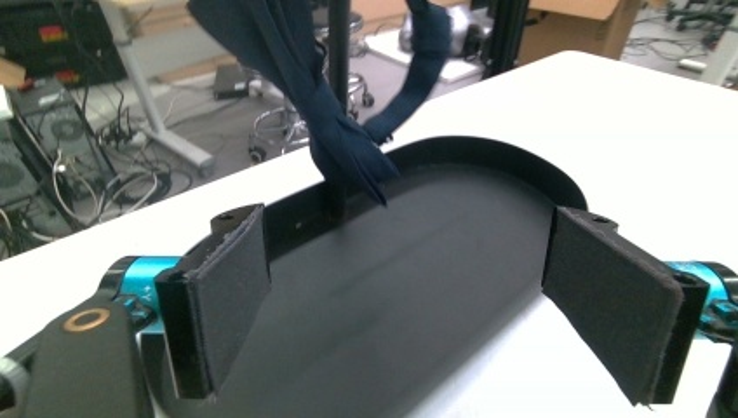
**Question:** What depth would a depth sensor at the camera report for the dark blue cloth seen at (340, 131)?
**Answer:** roughly 0.7 ft

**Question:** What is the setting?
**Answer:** It is a white tabletop in a cluttered workspace or lab.

**Question:** What's the depth to point (368, 35)?
**Answer:** roughly 9.1 ft

**Question:** Nearer to camera: point (655, 49), or point (644, 389)?
**Answer:** point (644, 389)

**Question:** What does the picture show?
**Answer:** A gripper with two dark padded jaws is over a black rounded tray, with a dark navy cloth hanging on a black post and a cluttered room behind.

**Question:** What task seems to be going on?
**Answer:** The gripper seems to be about to handle the navy cloth hanging on the post.

**Question:** What is the direct line distance between point (655, 49) and the dark blue cloth seen at (340, 131)?
**Answer:** roughly 10.5 ft

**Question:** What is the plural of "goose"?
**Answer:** Geese

